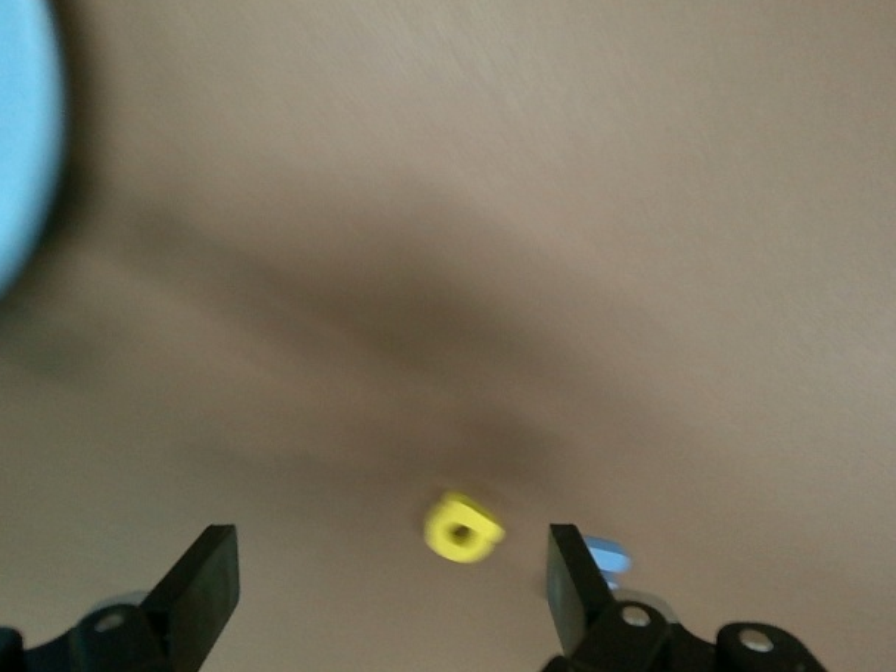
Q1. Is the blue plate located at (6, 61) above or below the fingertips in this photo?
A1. above

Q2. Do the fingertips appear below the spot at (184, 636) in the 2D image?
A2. no

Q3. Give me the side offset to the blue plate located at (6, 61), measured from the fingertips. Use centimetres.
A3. left 12.0 centimeters

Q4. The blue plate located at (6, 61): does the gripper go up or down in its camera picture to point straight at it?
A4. up

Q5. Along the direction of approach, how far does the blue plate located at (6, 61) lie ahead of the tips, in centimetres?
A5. 2.3 centimeters

